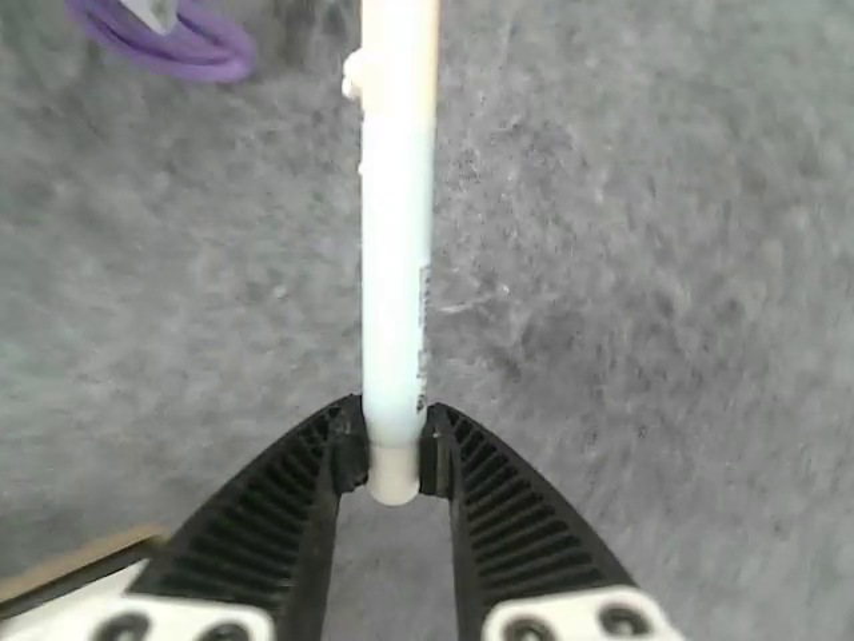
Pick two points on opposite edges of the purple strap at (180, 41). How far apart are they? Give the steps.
True size ~ 4.9 cm
Endpoints: (95, 41), (251, 41)
Size in the image = 251 - 95 = 156 px
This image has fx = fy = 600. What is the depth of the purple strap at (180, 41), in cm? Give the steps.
Depth = focal length * true size / size in the image = 600 * 4.9 / 156 = 18.8 cm
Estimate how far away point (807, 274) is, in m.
0.250
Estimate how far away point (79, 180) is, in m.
0.203
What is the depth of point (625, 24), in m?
0.225
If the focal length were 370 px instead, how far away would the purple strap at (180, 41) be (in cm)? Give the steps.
Depth = focal length * true size / size in the image = 370 * 4.9 / 156 = 11.6 cm
